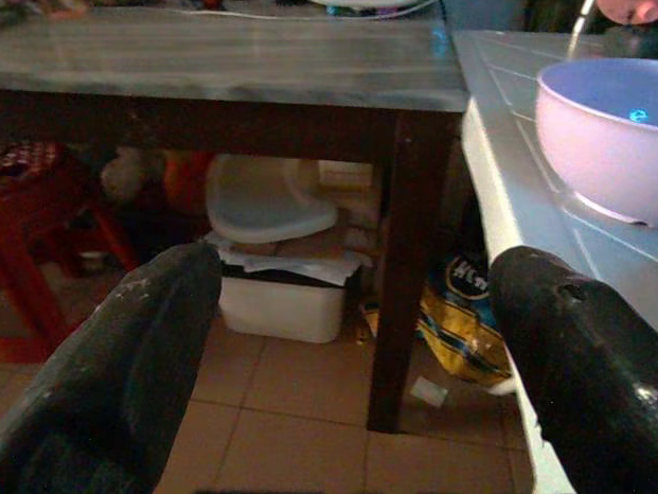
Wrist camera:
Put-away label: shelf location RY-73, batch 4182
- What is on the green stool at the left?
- The stool at the left is red, not green.
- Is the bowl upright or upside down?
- Upright
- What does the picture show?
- Two black gripper fingers face a dark-legged table with a white bin and other items stored beneath it, beside a light tiled surface holding a bowl.
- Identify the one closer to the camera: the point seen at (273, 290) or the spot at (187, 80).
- the spot at (187, 80)
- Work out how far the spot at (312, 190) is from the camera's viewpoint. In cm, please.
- 96.9 cm
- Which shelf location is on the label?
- The shelf location is RY-73.
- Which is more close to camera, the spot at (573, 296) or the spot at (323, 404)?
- the spot at (573, 296)
